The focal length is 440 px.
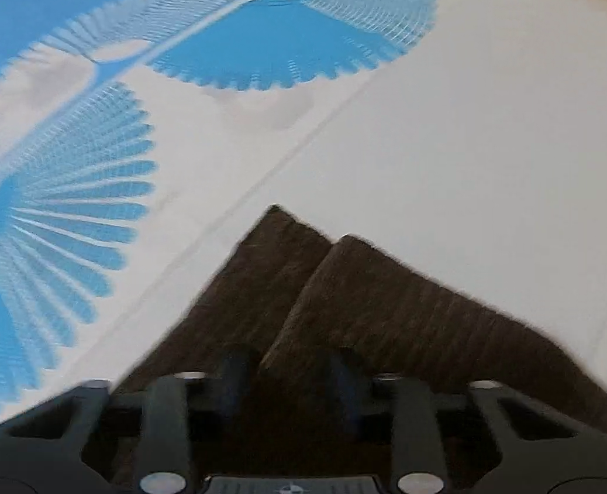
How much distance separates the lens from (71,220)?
21.1 cm

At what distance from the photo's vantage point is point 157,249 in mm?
197

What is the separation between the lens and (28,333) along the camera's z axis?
17.7 centimetres

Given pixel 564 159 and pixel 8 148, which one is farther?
pixel 8 148

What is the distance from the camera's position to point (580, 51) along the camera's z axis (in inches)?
10.19

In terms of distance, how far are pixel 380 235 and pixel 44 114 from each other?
0.249 m

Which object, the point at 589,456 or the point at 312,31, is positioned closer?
the point at 589,456

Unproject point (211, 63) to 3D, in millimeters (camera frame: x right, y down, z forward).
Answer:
(-61, -124, 272)

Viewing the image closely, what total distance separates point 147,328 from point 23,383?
69mm

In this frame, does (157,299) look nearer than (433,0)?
Yes

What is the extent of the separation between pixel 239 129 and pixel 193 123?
1.15 inches

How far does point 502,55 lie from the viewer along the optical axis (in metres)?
0.259

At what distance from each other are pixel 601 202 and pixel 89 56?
371 millimetres

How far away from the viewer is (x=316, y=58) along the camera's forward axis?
0.871 ft

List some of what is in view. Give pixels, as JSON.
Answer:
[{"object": "pants", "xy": [355, 306]}]

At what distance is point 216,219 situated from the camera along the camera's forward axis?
0.203 metres

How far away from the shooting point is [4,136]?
0.851ft

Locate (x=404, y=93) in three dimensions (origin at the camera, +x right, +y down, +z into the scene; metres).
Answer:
(0.060, -0.090, 0.242)
